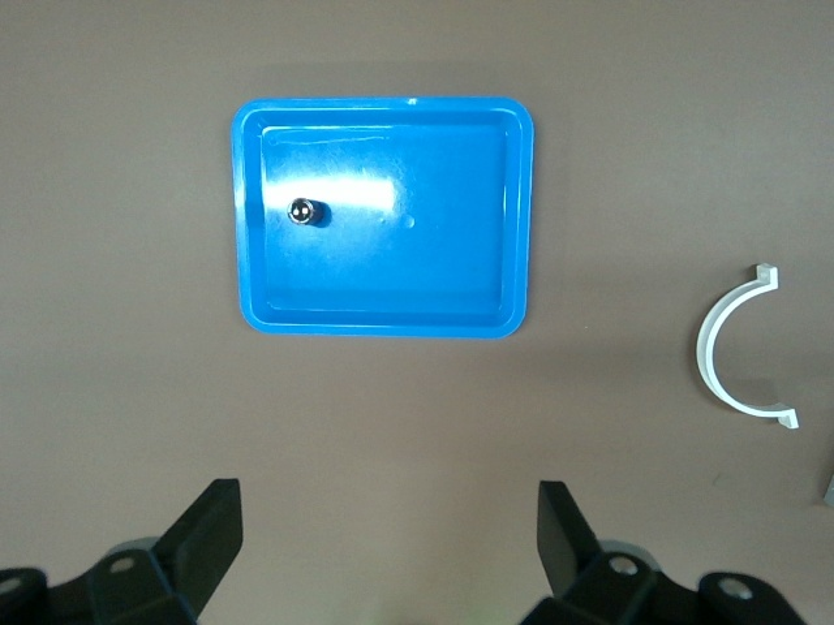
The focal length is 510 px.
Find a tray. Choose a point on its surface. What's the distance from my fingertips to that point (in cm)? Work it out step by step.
Where the fingertips would meet: pixel (389, 509), depth: about 16.4 cm
Tray: pixel (249, 223), depth: about 58.5 cm
Forward = object depth - fingertip depth = 58.5 - 16.4 = 42.1 cm
Right of the fingertips: about -18.9 cm
Down from the fingertips: about -17.3 cm
Total distance = sqrt(forward^2 + right^2 + down^2) = sqrt(42.1^2 + (-18.9)^2 + (-17.3)^2) = 49.3 cm
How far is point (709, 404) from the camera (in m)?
0.61
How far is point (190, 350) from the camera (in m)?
0.64
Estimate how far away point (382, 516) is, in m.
0.66
